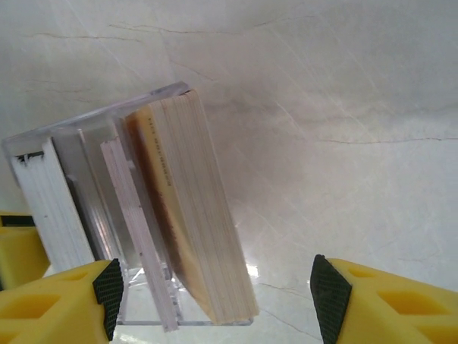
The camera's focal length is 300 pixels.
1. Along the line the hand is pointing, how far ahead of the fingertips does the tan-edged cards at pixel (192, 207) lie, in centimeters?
1.5 centimeters.
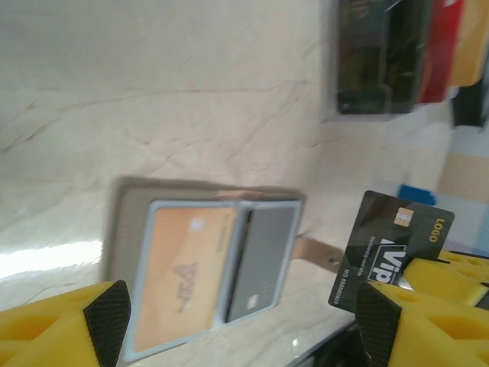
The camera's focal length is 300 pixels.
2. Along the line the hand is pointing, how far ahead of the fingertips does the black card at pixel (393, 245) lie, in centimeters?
8.7 centimeters.
